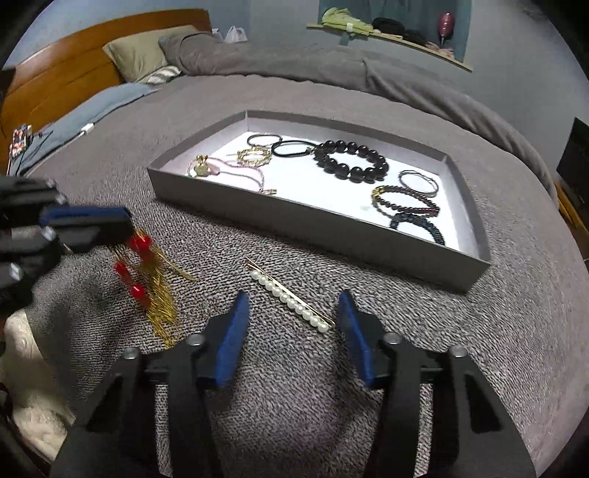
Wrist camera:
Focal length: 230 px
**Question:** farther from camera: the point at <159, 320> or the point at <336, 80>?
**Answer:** the point at <336, 80>

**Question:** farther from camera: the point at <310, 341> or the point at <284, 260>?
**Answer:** the point at <284, 260>

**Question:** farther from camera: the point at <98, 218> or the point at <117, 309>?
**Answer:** the point at <117, 309>

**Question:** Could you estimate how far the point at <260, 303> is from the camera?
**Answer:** roughly 13.2 centimeters

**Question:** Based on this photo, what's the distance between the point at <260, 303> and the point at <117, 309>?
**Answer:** roughly 11.4 centimeters

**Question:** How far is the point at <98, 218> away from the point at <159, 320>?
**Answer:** roughly 7.3 centimeters

